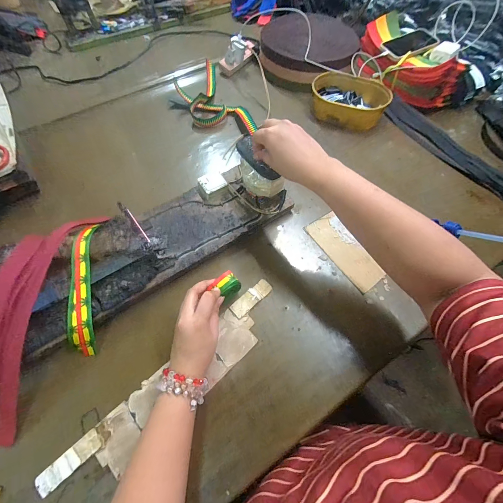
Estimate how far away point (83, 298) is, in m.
0.38
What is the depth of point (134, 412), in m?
0.38
